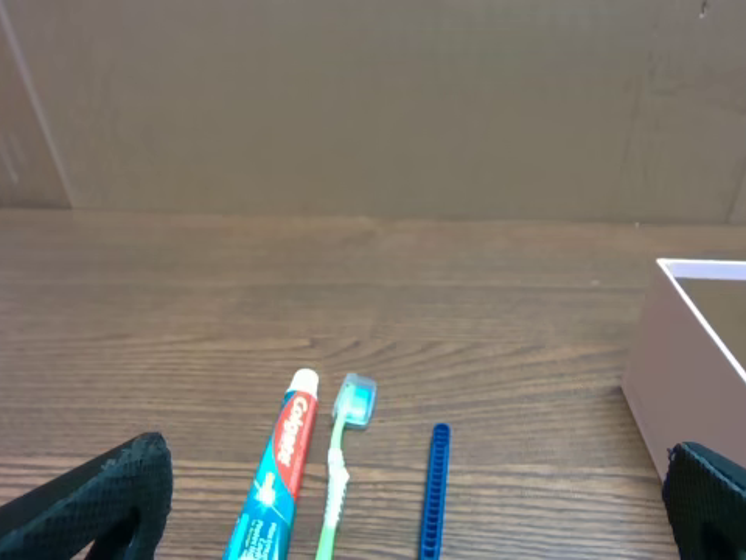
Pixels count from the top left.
Query: Left or right: which way must the jaws travel to line up with the toothbrush at (x=356, y=394)?
Result: left
Query: My fingers need to get to the toothpaste tube. Left or right, up or down, forward or back, by how much each in cm? Count right and down and forward as positive.
Result: -7.8, 14.6, 9.3
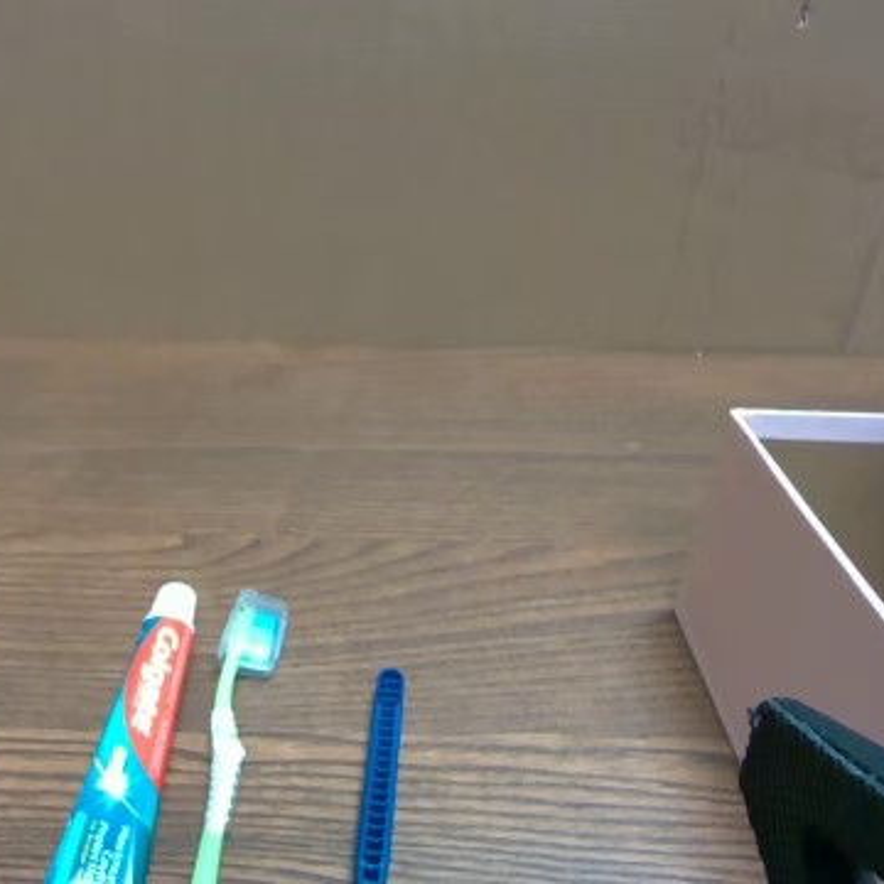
Query: Left or right: which way must the jaws travel to line up with the toothpaste tube?
Result: left
